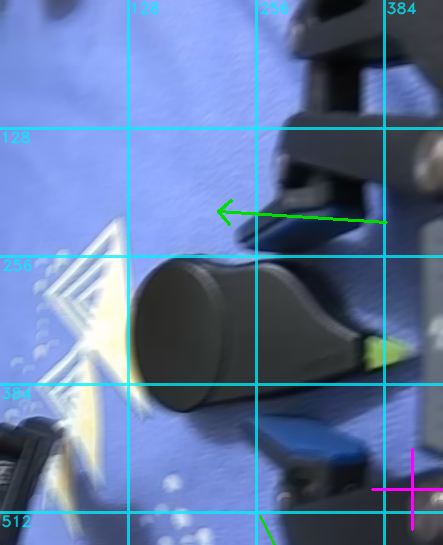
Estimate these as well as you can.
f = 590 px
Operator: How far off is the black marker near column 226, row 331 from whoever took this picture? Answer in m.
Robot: 0.146 m
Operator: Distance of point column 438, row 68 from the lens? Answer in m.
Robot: 0.060 m
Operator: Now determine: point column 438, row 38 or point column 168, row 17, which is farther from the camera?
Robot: point column 168, row 17
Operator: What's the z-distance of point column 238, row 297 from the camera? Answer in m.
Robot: 0.144 m
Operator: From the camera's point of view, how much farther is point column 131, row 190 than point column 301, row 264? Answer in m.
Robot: 0.082 m
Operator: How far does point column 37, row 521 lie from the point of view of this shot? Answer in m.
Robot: 0.284 m
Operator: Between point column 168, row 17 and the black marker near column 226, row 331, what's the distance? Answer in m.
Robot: 0.131 m
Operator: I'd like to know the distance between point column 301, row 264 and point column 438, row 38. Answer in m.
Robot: 0.093 m
